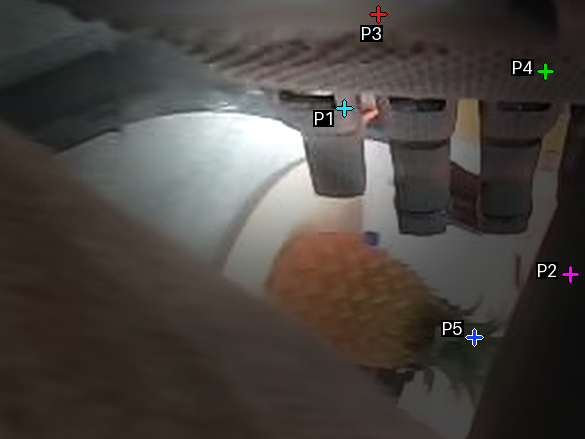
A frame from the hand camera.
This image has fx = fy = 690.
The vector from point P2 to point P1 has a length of 8.4cm.
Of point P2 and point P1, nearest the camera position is point P2.
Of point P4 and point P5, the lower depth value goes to point P4.
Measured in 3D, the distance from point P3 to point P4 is 2.6cm.
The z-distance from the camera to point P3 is 6.0cm.
